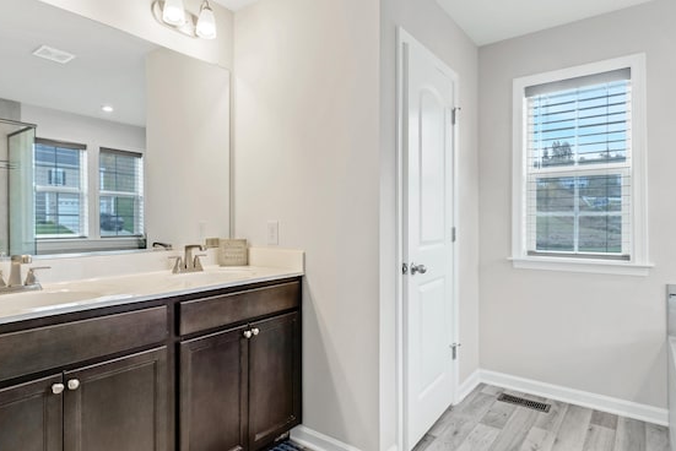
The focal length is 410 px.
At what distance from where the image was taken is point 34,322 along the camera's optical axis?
1194 millimetres

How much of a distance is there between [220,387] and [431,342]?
3.88 ft

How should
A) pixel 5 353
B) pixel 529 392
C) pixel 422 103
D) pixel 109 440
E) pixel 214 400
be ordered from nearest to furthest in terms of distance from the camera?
pixel 5 353 < pixel 109 440 < pixel 214 400 < pixel 422 103 < pixel 529 392

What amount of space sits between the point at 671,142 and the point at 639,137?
0.15 metres

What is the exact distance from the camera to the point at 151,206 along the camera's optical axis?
2094 millimetres

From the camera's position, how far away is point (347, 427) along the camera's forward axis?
6.50 feet

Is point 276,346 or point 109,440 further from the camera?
point 276,346

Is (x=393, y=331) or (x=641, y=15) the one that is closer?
(x=393, y=331)

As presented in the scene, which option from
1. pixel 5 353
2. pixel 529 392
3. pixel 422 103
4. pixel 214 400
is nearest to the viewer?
pixel 5 353

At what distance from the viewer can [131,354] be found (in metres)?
1.44

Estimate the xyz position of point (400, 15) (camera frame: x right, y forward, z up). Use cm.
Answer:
(31, 205, 105)

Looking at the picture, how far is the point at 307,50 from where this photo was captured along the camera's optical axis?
6.94 ft

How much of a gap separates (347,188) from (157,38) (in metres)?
1.24

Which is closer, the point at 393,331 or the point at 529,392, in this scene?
the point at 393,331

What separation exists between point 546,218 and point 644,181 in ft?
1.87

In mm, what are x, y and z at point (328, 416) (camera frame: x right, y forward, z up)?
(-53, 2051, -955)

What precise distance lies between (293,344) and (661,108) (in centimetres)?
246

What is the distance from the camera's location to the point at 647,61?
97.4 inches

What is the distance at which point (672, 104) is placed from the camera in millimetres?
2401

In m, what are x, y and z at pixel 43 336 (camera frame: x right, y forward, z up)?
(-0.91, 1.21, -0.34)

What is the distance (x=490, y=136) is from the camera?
3006mm

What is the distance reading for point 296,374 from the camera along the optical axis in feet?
6.96

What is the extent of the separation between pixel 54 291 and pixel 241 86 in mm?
1482
